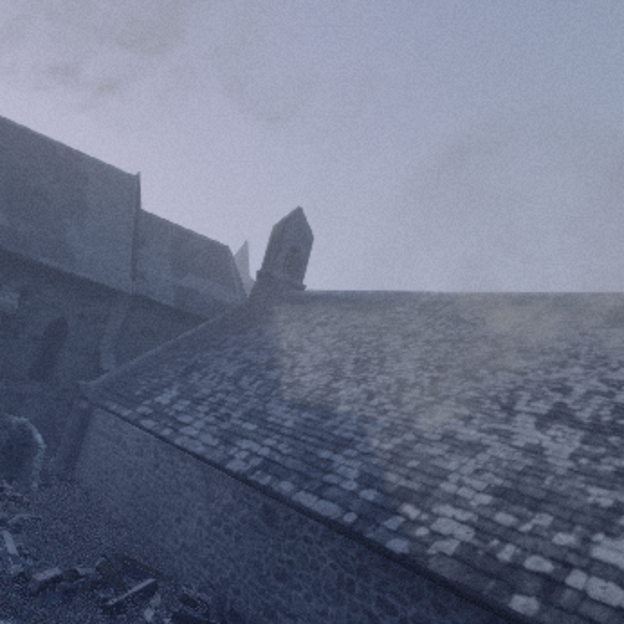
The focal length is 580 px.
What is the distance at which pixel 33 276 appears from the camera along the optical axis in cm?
2187

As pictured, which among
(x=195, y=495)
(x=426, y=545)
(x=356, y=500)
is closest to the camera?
(x=426, y=545)

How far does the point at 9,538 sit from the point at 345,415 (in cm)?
782

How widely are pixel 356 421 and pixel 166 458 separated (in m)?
5.70

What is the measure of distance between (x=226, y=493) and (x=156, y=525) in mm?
3109

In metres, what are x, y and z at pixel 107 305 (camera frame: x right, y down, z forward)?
(-8.62, -0.32, 23.76)

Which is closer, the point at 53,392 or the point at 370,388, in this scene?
the point at 370,388

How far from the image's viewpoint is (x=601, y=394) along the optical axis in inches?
450

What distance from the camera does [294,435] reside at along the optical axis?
1361cm

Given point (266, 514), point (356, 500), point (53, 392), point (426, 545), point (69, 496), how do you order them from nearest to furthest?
point (426, 545) → point (356, 500) → point (266, 514) → point (69, 496) → point (53, 392)

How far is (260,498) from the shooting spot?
12.4 meters

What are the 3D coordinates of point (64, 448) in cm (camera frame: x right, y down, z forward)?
(-896, 479, 2098)

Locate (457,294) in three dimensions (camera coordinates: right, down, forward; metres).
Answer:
(4.40, -0.63, 18.32)

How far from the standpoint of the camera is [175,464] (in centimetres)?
1542

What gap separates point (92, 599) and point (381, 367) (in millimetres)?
8129

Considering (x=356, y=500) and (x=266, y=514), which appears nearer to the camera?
(x=356, y=500)

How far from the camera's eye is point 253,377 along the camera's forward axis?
57.7 ft

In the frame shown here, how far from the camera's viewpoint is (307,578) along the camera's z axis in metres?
10.8

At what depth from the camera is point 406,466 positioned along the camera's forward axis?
36.7 feet

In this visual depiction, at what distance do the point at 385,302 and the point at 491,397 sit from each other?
318 inches

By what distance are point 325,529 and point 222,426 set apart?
204 inches

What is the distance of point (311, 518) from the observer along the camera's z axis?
10.9 meters

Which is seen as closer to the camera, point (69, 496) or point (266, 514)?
point (266, 514)
